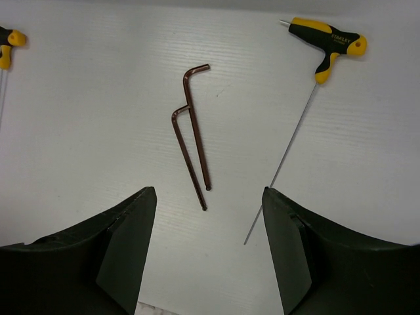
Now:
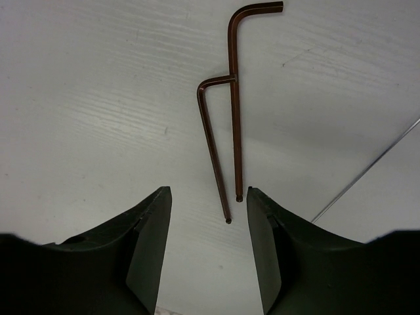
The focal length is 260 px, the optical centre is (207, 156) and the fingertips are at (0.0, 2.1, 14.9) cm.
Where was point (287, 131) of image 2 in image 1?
[229, 135]
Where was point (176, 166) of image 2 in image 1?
[162, 170]
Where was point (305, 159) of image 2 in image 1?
[245, 152]
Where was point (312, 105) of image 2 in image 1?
[239, 116]
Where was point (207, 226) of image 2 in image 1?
[187, 215]
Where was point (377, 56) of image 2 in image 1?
[267, 82]
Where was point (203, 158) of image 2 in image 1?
[180, 162]
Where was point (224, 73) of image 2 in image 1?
[184, 104]
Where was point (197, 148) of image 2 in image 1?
[175, 155]
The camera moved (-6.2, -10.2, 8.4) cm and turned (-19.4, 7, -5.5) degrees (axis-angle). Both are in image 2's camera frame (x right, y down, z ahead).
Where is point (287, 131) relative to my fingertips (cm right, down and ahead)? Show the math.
Same point in image 1: (229, 135)
Lens distortion: small
Without the rotation = (229, 135) rotated by (19.4, -7, 5.5) degrees = (204, 41)
Parallax in y = 41 - 131 = -90 px
Pixels from centre = 41 - 156 = -115 px
Depth = (focal length · move down - pixels from centre · move ahead) / parallax = (260 · (-10.2) - (-115) · 8.4) / (-90) = (-2652 - (-966)) / (-90) = -1686 / (-90) = 18.7 cm
Right of the camera = (x - centre x) · depth / focal length = (287 - 207) · 18.7 / 260 = 5.8 cm
Down from the camera = (y - centre y) · depth / focal length = (131 - 156) · 18.7 / 260 = -1.8 cm
Offset = (right, down, depth) - fingertips = (5.8, -1.8, 18.7) - (0.0, 2.1, 14.9) = (5.8, -3.9, 3.8) cm
Between the fingers? no
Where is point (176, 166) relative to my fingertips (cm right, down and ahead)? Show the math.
Same point in image 1: (162, 170)
Lens distortion: small
Without the rotation = (162, 170) rotated by (19.4, -7, 5.5) degrees = (129, 72)
Parallax in y = 72 - 166 = -94 px
Pixels from centre = 72 - 156 = -84 px
Depth = (focal length · move down - pixels from centre · move ahead) / parallax = (260 · (-10.2) - (-84) · 8.4) / (-94) = (-2652 - (-705.6)) / (-94) = -1946.4 / (-94) = 20.7 cm
Right of the camera = (x - centre x) · depth / focal length = (176 - 207) · 20.7 / 260 = -2.5 cm
Down from the camera = (y - centre y) · depth / focal length = (166 - 156) · 20.7 / 260 = 0.8 cm
Offset = (right, down, depth) - fingertips = (-2.5, 0.8, 20.7) - (0.0, 2.1, 14.9) = (-2.5, -1.3, 5.8) cm
Between the fingers? no
